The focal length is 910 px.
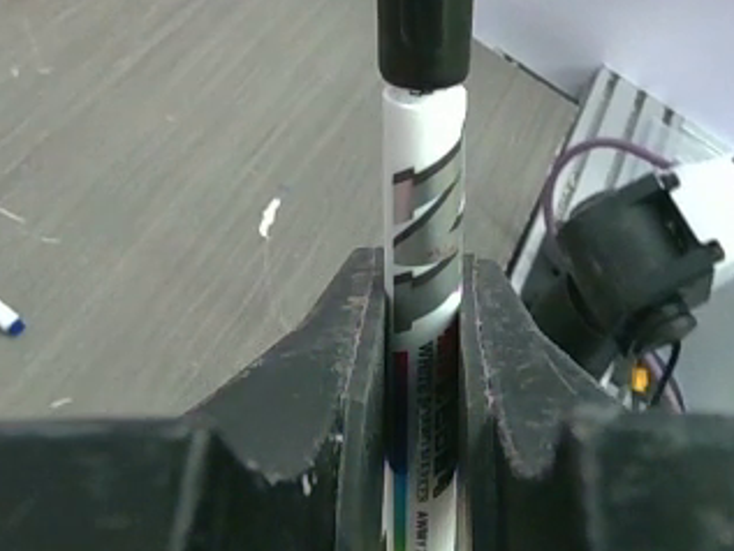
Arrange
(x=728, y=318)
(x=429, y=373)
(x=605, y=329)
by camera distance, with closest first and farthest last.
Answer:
(x=429, y=373)
(x=605, y=329)
(x=728, y=318)

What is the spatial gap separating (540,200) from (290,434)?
24.44 inches

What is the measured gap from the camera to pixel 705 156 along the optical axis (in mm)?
786

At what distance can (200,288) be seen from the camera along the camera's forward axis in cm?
53.5

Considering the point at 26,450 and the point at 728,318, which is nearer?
the point at 26,450

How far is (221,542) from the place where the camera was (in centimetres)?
4.7

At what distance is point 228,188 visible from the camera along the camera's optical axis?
1.898 feet

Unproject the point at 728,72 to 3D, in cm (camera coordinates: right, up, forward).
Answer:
(31.4, 17.5, 75.4)

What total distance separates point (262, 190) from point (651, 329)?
25.6 centimetres

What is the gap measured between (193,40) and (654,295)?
361 mm

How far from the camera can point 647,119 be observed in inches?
30.83

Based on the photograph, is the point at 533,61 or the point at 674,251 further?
the point at 533,61

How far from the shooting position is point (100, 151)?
1.827 feet

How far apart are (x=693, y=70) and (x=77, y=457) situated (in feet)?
2.654

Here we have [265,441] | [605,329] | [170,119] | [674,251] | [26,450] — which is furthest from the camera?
[170,119]

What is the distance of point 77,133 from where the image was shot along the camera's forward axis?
1.829 ft

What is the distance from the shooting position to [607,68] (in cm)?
79.5

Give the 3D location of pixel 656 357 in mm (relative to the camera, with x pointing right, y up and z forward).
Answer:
(199, -56, 621)

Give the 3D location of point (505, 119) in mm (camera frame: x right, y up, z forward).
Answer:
(112, 126, 718)

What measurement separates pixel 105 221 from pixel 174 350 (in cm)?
8.9

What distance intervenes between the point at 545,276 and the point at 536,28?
28.4cm

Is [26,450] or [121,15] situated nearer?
[26,450]

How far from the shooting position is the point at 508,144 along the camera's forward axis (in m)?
0.702
